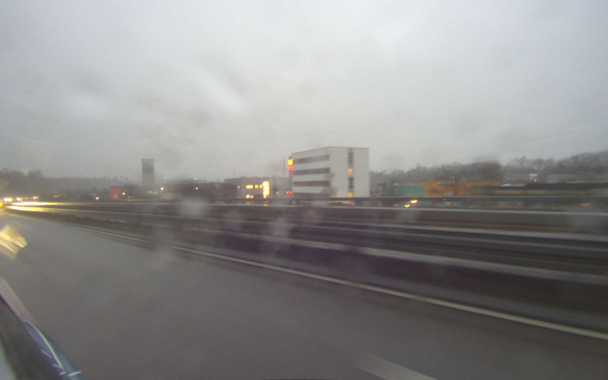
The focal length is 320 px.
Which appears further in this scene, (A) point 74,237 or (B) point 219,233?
(A) point 74,237

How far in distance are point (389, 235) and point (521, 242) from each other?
1.97 metres

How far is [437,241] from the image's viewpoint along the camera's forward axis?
5.11m

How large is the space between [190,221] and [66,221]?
1433cm

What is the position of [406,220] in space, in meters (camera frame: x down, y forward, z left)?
(0.55, 5.70, -1.93)

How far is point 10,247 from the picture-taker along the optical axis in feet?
32.0

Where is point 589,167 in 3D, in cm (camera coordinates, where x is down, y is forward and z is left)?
(-216, 3283, -3013)

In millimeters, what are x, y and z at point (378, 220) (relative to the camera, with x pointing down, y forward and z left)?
(582, 6006, -1512)

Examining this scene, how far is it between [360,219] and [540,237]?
2.91 metres

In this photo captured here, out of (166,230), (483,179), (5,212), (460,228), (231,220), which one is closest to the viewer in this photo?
(460,228)

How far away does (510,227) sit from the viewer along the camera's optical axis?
15.3ft

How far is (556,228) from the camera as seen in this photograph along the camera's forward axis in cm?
433

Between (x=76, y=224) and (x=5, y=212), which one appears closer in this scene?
(x=76, y=224)

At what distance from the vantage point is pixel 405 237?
18.0 ft

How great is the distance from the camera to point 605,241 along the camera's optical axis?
4.20m

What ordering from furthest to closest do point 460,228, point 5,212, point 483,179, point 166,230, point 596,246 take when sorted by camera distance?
point 483,179, point 5,212, point 166,230, point 460,228, point 596,246

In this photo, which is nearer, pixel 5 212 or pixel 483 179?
pixel 5 212

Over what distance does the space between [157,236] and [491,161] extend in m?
48.5

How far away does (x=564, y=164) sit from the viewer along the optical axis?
33.6 meters

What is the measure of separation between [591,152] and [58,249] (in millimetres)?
41968

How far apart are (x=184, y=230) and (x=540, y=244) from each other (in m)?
10.9

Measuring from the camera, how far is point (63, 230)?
14.7 m

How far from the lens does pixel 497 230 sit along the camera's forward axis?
4.86 meters
